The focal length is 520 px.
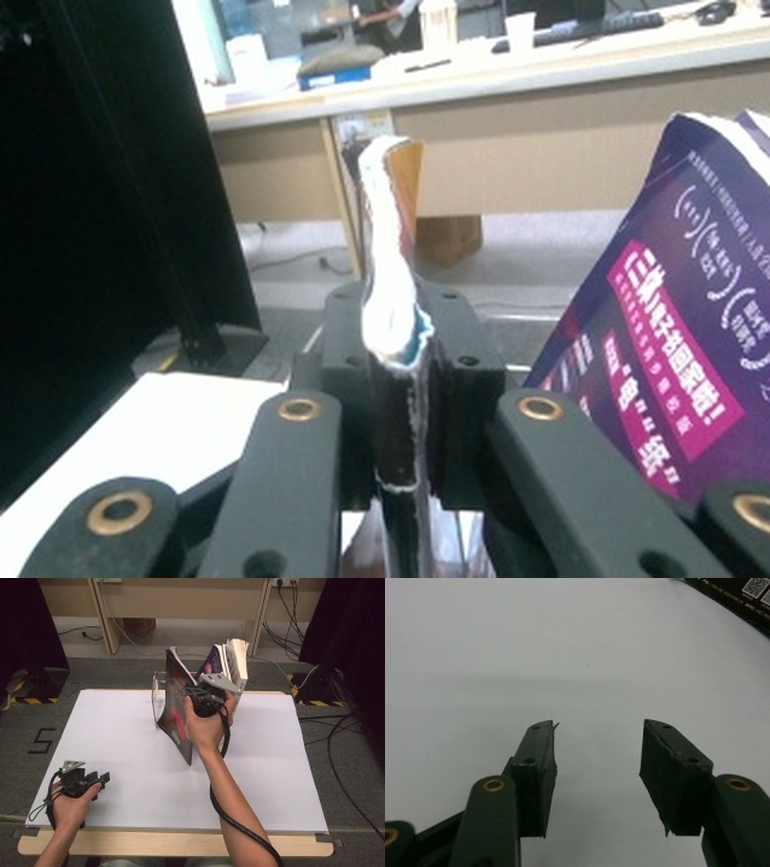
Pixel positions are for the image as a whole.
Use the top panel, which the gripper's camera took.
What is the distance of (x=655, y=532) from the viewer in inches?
2.02

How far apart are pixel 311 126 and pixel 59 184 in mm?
713

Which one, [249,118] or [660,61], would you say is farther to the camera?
[249,118]

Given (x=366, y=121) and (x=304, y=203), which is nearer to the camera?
(x=366, y=121)

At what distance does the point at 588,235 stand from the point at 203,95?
1531 millimetres

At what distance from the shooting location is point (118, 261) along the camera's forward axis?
1477 mm

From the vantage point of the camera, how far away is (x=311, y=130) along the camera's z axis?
5.163 feet

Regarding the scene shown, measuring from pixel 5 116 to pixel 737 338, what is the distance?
1438 mm

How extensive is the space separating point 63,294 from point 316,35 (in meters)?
3.771

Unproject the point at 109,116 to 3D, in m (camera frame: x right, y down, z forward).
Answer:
(-0.680, -0.425, 1.236)

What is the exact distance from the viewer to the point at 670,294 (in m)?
0.201

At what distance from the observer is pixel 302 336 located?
176.7 cm

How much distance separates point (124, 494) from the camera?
55 mm

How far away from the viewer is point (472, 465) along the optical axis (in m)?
0.079

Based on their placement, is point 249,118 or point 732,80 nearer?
point 732,80

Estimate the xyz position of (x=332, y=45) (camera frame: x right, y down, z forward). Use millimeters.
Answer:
(-446, -2074, 4408)

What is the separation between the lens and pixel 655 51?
121.5 cm
